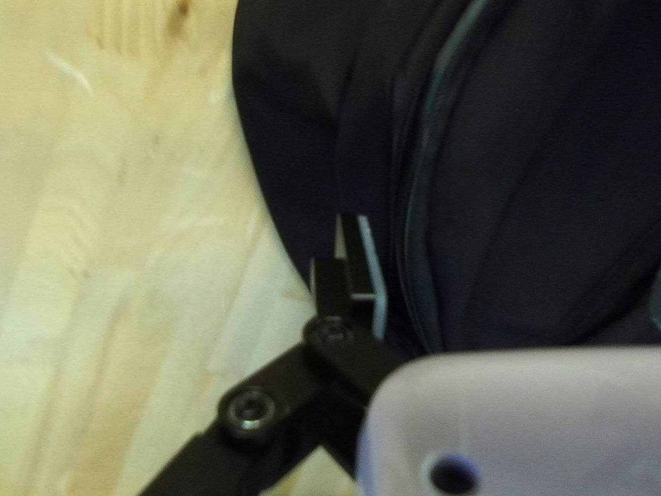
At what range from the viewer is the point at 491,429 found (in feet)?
0.255

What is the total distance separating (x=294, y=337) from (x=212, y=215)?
0.349 feet

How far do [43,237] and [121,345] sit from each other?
7.4 centimetres

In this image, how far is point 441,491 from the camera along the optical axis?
69 mm

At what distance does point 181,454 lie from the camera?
0.312 feet

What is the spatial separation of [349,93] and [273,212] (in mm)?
74

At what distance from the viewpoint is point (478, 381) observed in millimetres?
87

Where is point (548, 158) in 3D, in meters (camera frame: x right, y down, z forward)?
(0.108, -0.045, 0.273)

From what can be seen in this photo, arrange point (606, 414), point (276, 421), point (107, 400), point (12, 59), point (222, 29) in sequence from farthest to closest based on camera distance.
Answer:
point (107, 400) > point (222, 29) > point (12, 59) > point (276, 421) > point (606, 414)

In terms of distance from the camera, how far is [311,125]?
24.6 centimetres

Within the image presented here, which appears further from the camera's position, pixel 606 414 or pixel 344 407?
pixel 344 407

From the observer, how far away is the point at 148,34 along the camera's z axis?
217mm

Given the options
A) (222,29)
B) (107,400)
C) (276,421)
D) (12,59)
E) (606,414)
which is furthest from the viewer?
(107,400)

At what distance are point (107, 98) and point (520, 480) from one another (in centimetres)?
21.2

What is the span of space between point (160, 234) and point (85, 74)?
0.269ft

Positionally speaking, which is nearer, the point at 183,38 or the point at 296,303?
the point at 183,38

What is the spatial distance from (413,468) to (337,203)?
198 millimetres

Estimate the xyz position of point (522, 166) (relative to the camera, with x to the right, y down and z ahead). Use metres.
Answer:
(0.094, -0.041, 0.269)

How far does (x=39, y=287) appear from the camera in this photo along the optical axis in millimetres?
240

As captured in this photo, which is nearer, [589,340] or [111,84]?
[111,84]

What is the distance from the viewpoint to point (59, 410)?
27.4 centimetres

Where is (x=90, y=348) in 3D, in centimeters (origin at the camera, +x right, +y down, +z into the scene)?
(-12.2, 5.1, 26.8)

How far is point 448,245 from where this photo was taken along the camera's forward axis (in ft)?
0.895
